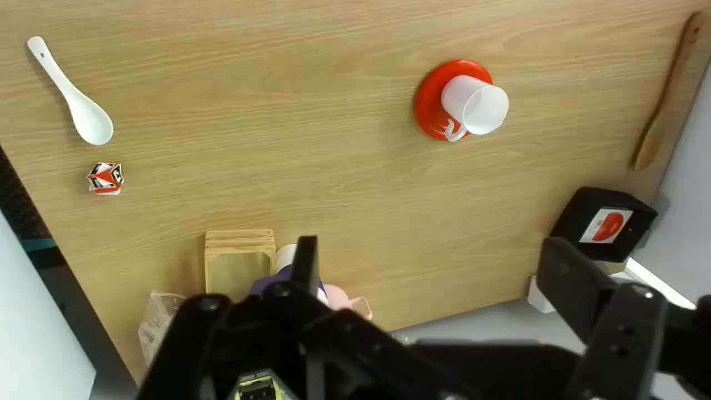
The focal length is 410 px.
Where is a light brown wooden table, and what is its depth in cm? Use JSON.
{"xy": [277, 139], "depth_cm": 63.9}
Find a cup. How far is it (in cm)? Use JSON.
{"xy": [465, 99], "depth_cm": 60.7}
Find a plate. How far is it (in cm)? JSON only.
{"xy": [429, 103], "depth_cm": 66.1}
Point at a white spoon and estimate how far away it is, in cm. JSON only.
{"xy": [72, 94], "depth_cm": 53.1}
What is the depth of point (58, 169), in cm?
58.3
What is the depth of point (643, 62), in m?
0.74
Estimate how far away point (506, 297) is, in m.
1.00
